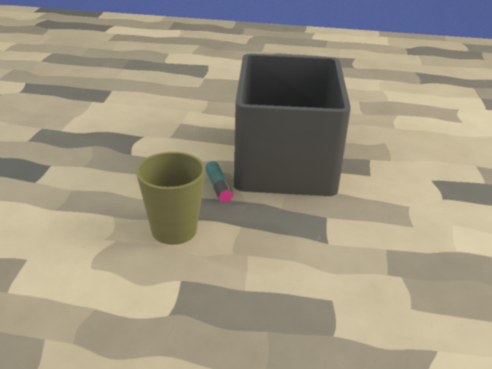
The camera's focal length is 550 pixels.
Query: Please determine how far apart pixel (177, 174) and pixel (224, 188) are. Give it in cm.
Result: 7 centimeters
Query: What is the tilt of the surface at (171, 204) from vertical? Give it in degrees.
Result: 8°
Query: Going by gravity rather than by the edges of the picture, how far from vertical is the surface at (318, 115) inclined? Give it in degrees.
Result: 1°
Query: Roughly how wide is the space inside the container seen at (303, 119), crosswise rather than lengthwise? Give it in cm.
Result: 11 centimeters
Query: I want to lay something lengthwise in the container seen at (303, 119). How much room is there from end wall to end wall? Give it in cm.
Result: 15 centimeters
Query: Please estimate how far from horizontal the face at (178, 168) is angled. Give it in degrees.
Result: 82°
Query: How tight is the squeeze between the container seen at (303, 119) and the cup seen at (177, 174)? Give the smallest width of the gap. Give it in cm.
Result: 7 centimeters
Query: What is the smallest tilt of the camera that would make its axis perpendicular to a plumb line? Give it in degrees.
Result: 34°
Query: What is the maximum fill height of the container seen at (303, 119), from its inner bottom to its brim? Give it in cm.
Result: 11 centimeters
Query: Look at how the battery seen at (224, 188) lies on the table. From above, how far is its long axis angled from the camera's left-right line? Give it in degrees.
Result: 72°
